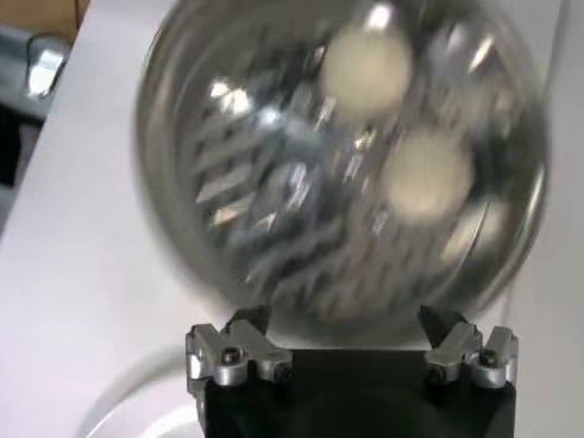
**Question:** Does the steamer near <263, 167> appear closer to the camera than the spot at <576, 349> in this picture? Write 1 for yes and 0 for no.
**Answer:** 1

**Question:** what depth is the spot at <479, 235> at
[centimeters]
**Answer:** 28 centimeters

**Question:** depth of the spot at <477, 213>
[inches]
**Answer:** 11 inches

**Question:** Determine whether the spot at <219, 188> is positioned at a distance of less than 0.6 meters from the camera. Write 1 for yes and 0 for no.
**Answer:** 1

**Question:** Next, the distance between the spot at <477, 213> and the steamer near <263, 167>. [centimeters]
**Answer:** 17 centimeters

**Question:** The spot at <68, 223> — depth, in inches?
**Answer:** 18 inches

